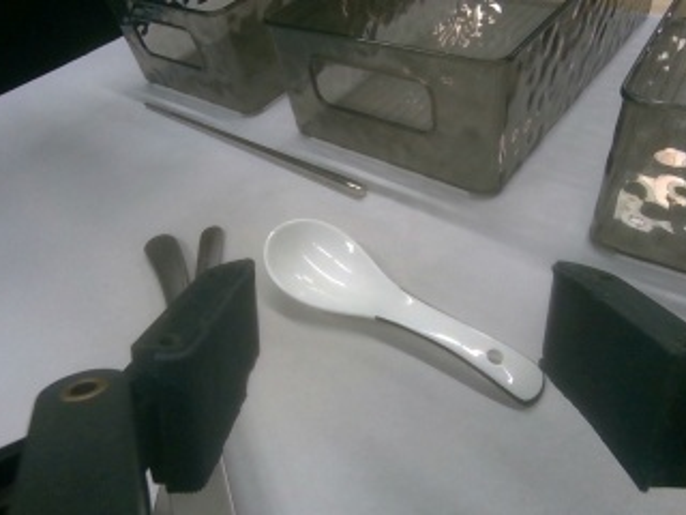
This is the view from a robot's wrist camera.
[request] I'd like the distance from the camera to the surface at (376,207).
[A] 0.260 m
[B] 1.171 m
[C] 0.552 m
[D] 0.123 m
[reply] [A]
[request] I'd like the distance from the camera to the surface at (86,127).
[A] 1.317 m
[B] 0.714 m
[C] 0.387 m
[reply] [C]
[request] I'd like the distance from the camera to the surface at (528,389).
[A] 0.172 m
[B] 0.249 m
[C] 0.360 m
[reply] [A]
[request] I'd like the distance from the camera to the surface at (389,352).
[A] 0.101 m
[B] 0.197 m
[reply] [B]
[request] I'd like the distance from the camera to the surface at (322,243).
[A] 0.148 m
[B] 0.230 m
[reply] [B]
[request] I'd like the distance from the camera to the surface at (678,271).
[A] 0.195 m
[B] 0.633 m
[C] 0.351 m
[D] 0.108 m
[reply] [A]
